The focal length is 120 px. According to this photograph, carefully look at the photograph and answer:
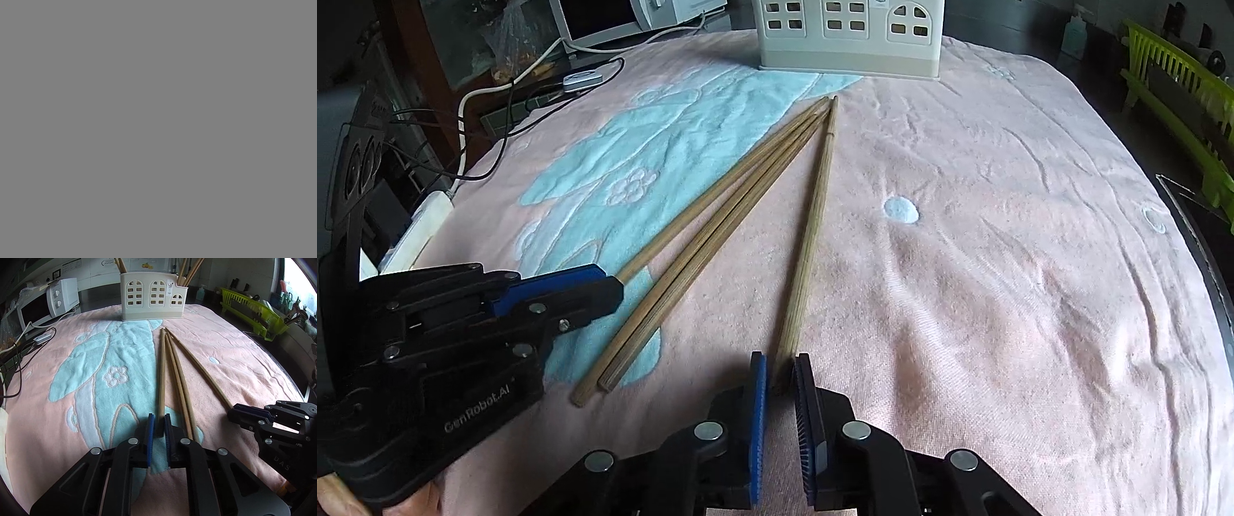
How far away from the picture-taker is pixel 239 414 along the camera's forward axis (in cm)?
11.7

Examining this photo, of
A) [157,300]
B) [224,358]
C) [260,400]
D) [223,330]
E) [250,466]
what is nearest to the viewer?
[250,466]

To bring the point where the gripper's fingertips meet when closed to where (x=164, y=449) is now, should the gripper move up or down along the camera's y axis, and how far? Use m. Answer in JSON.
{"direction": "down", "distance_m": 0.028}

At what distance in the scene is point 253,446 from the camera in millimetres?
108

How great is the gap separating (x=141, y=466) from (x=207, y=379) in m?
0.151

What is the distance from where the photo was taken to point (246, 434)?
119mm

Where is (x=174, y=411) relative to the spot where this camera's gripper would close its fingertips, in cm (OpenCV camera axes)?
(1.7, -0.6, 0.8)

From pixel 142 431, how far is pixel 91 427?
6.7cm

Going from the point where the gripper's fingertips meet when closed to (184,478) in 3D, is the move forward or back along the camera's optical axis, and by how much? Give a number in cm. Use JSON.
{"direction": "back", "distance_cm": 4.0}

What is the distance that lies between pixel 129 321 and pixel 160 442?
305 mm

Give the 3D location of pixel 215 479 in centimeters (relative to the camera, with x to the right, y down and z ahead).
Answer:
(3.5, 5.8, 5.3)

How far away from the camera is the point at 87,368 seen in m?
0.173

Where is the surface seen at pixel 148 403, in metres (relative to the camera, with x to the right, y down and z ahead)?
(-0.013, 0.021, 0.144)

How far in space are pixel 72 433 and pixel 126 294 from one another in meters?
0.323

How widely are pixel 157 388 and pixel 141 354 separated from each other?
76 millimetres

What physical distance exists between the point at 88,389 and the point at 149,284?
291 millimetres

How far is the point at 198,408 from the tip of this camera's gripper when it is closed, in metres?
0.049

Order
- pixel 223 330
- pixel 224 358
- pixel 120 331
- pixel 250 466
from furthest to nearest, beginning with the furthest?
pixel 223 330, pixel 120 331, pixel 224 358, pixel 250 466

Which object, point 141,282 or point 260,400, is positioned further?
point 141,282

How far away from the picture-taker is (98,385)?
0.155 meters

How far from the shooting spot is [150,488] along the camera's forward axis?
0.273 feet

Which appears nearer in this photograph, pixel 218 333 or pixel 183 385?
pixel 183 385

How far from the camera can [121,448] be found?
70 millimetres

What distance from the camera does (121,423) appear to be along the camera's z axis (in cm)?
12.5

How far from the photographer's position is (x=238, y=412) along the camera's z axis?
11.9 centimetres

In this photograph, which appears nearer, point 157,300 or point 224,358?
point 224,358

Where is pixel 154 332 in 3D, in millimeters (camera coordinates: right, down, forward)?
(-12, -121, 258)
